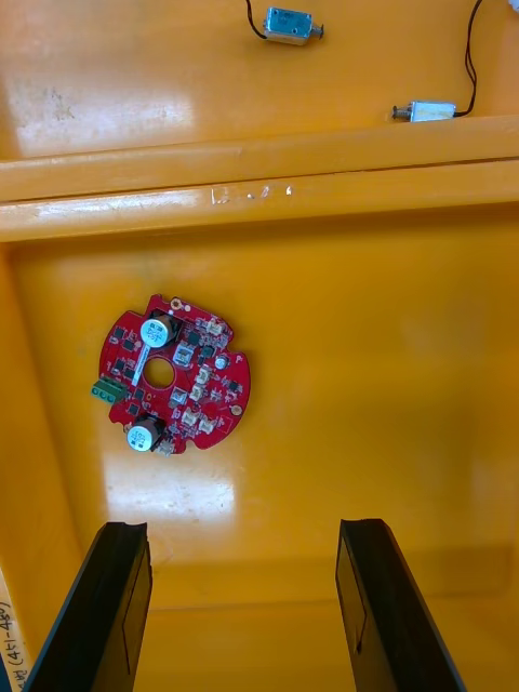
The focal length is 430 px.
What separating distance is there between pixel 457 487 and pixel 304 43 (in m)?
0.272

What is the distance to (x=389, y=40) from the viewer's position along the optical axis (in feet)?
0.668

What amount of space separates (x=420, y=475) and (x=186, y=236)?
0.680 ft

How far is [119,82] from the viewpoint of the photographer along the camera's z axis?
212 mm

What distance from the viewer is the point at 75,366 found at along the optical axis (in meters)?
0.256

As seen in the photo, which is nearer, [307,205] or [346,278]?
[307,205]

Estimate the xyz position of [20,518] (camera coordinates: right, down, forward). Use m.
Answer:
(-0.128, 0.102, 0.235)

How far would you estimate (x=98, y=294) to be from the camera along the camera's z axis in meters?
0.244

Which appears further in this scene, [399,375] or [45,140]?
[399,375]

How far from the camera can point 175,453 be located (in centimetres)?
25.6

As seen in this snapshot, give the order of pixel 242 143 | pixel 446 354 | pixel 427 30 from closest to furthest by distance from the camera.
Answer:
pixel 242 143, pixel 427 30, pixel 446 354

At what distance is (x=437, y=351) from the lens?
24.7cm

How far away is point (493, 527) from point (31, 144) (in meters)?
0.364

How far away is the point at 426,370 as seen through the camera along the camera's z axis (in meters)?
0.251

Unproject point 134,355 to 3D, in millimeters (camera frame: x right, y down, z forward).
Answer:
(-66, 11, 247)

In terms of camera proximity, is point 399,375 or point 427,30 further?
point 399,375

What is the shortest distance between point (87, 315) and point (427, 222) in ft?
0.647

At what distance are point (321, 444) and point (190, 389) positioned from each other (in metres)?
0.090

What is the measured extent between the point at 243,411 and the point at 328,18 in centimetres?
20.4

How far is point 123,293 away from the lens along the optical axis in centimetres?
24.3

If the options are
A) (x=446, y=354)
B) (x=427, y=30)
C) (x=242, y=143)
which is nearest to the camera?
(x=242, y=143)

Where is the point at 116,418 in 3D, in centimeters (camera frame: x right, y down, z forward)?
(-8.1, 5.1, 25.7)

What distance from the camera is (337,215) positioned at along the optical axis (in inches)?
6.62
